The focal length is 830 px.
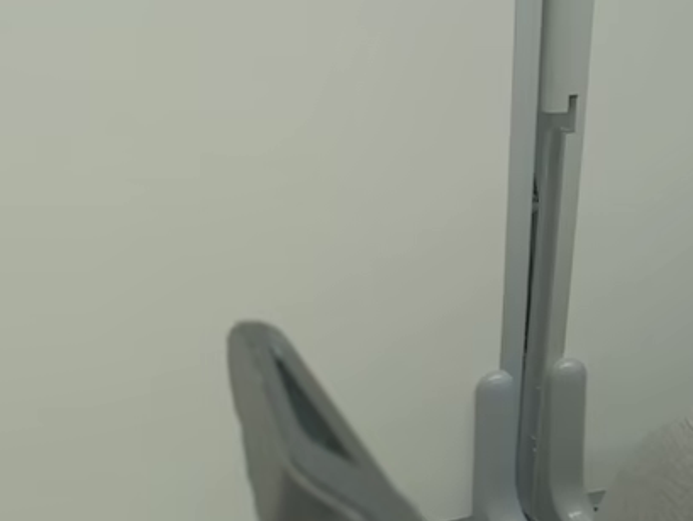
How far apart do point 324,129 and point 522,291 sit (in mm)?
271

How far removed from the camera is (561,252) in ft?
2.901

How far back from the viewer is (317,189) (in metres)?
0.752

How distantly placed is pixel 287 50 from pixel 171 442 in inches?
14.30

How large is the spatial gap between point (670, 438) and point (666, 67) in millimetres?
400

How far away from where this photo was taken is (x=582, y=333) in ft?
3.028

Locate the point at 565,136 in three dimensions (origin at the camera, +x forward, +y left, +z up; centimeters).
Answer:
(84.7, -19.2, 11.3)

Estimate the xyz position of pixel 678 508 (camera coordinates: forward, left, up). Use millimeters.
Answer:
(572, -196, -152)

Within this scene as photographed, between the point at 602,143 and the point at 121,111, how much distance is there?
0.457 m

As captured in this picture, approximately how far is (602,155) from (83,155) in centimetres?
48.9

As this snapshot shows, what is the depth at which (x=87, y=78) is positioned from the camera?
0.637m

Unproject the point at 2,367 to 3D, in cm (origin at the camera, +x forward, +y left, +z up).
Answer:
(66.4, 28.8, -9.2)

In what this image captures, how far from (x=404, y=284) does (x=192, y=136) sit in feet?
0.826

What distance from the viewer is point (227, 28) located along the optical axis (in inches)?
26.69

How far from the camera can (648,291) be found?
94.0 cm

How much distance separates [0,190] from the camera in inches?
24.67

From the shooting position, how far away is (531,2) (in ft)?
2.613

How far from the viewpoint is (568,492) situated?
95.5 cm
